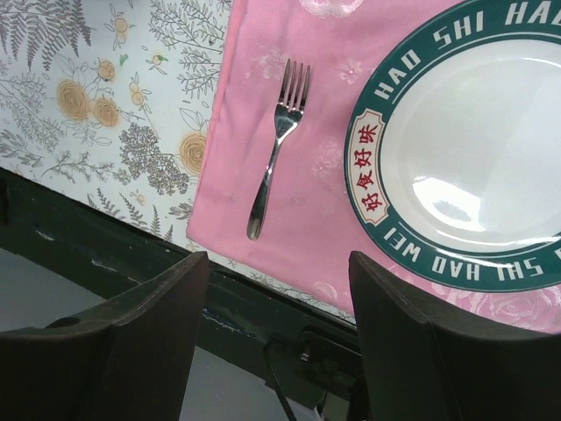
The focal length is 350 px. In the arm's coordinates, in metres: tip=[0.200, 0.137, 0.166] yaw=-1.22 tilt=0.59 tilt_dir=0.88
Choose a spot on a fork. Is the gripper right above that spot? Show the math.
Fork: pixel (289, 111)
Going straight down, the gripper lands at: (338, 174)
Error right in the picture ~ -0.042 m
Error up in the picture ~ 0.048 m
Picture right, in the arm's axes = (cos(yaw), sin(yaw)) = (cos(-1.22), sin(-1.22)) = (0.344, -0.939)
Picture up, in the arm's axes = (-sin(yaw), cos(yaw)) = (0.939, 0.344)
Move = error right * picture right + error up * picture up = -0.042 * (0.344, -0.939) + 0.048 * (0.939, 0.344) = (0.031, 0.056) m
Target = tip + move = (0.200, 0.137) + (0.031, 0.056) = (0.231, 0.193) m
Length of the move = sqrt(0.031**2 + 0.056**2) = 0.064 m
Lined up (within 0.02 m)? 0.064 >= 0.02, so no
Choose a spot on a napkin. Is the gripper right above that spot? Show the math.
Napkin: pixel (342, 37)
Going straight down, the gripper lands at: (338, 174)
Error right in the picture ~ -0.002 m
Error up in the picture ~ 0.100 m
Picture right, in the arm's axes = (cos(yaw), sin(yaw)) = (cos(-1.22), sin(-1.22)) = (0.344, -0.939)
Picture up, in the arm's axes = (-sin(yaw), cos(yaw)) = (0.939, 0.344)
Move = error right * picture right + error up * picture up = -0.002 * (0.344, -0.939) + 0.100 * (0.939, 0.344) = (0.093, 0.036) m
Target = tip + move = (0.200, 0.137) + (0.093, 0.036) = (0.293, 0.173) m
Length of the move = sqrt(0.093**2 + 0.036**2) = 0.100 m
Lined up (within 0.02 m)? 0.100 >= 0.02, so no
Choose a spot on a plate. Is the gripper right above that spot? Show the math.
Plate: pixel (452, 146)
Going straight down, the gripper lands at: (338, 174)
Error right in the picture ~ 0.081 m
Error up in the picture ~ 0.027 m
Picture right, in the arm's axes = (cos(yaw), sin(yaw)) = (cos(-1.22), sin(-1.22)) = (0.344, -0.939)
Picture up, in the arm's axes = (-sin(yaw), cos(yaw)) = (0.939, 0.344)
Move = error right * picture right + error up * picture up = 0.081 * (0.344, -0.939) + 0.027 * (0.939, 0.344) = (0.053, -0.067) m
Target = tip + move = (0.200, 0.137) + (0.053, -0.067) = (0.253, 0.070) m
Length of the move = sqrt(0.053**2 + (-0.067)**2) = 0.085 m
Lined up (within 0.02 m)? 0.085 >= 0.02, so no
